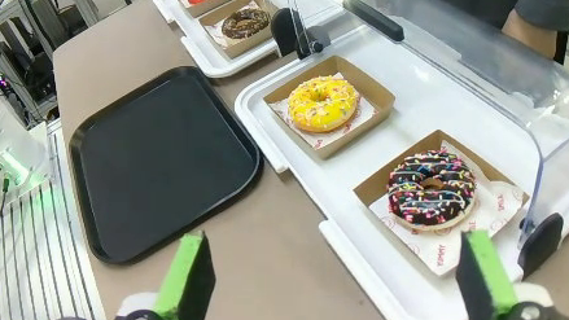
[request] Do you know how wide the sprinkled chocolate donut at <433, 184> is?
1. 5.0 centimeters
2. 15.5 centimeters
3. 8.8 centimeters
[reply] 3. 8.8 centimeters
